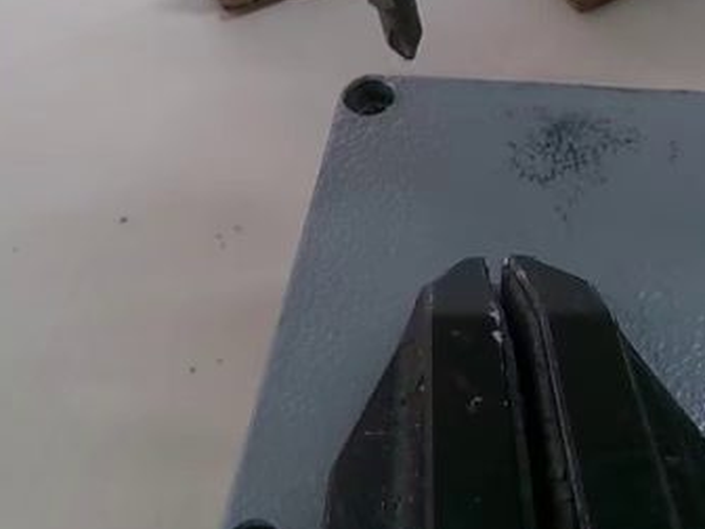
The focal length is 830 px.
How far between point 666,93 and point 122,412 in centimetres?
11.4

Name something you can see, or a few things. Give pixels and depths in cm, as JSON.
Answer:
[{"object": "grey lid", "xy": [582, 202], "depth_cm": 10.8}]

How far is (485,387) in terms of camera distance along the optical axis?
0.237ft

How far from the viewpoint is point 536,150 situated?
113 millimetres

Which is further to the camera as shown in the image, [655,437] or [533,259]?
[533,259]

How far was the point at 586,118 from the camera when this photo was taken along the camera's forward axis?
0.376 ft

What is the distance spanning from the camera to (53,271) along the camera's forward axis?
7.20 inches

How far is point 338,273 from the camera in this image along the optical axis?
4.29 inches

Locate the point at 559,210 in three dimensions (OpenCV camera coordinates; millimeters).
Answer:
(28, -7, 108)

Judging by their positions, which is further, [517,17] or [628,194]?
[517,17]

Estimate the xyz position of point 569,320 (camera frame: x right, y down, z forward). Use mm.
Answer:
(22, 6, 84)

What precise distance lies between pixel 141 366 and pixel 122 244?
3.0 cm

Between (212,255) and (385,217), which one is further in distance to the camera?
(212,255)

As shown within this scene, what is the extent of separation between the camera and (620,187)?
0.356 ft

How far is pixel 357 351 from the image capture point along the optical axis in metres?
0.103

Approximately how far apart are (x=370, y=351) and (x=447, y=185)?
2.6 centimetres

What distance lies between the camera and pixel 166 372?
0.547 ft
